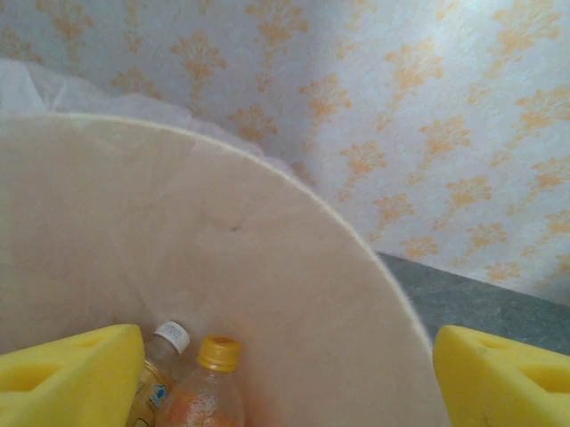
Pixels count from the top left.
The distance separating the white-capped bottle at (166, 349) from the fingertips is 24 centimetres.
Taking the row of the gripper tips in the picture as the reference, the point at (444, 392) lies below it.
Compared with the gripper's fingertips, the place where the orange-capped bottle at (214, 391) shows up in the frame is lower.
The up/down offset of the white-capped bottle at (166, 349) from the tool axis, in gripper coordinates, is 16 centimetres down.
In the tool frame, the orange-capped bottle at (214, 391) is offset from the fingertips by 5 centimetres to the left, 15 centimetres down and 9 centimetres forward.
